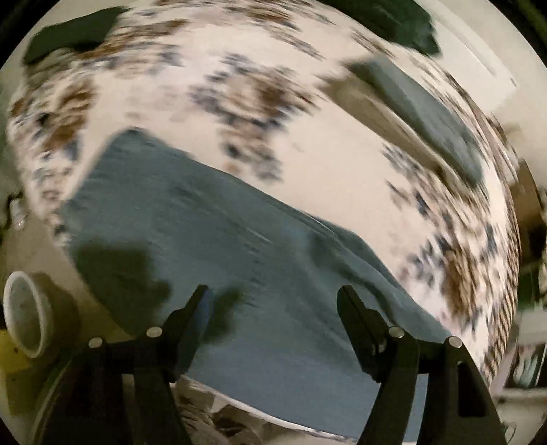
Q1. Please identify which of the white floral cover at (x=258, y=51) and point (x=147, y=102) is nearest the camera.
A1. point (x=147, y=102)

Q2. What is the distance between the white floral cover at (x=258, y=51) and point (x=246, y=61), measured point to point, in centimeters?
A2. 5.6

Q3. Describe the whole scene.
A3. A wide-angle view looks down on a surface covered in white fabric with a brown and dark floral pattern. A large piece of dark blue-grey cloth lies across it, with more folded dark and tan cloth near the upper right. Two black gripper fingers reach in from the bottom edge, and a pale round object is visible at the left edge.

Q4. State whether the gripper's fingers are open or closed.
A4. Open

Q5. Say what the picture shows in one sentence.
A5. A black two-fingered gripper is positioned over a dark blue-grey cloth lying on white floral fabric.

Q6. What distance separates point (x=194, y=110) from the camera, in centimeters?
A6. 28.1

